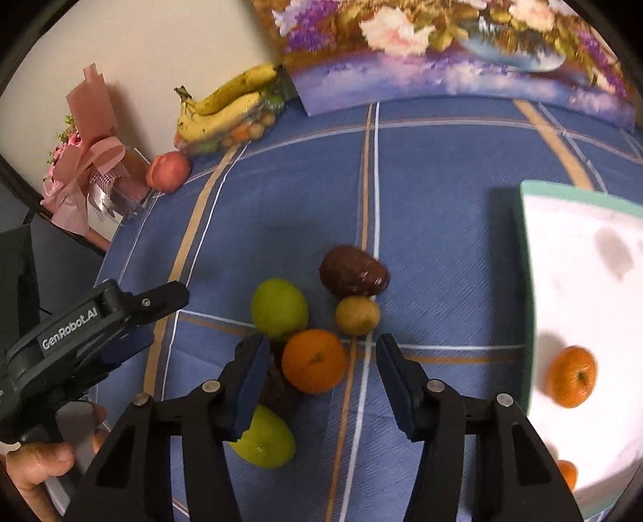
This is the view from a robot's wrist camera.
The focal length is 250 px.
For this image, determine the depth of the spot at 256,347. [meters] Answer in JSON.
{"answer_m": 0.099}

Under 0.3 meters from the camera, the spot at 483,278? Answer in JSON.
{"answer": true}

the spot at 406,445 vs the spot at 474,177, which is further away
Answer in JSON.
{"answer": "spot at 474,177"}

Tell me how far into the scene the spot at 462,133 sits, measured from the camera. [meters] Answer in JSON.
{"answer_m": 0.186}

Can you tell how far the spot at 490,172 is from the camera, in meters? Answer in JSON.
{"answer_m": 0.159}

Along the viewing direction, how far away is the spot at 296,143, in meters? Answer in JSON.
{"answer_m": 0.273}

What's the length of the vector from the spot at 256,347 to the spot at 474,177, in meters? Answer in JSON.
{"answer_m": 0.202}

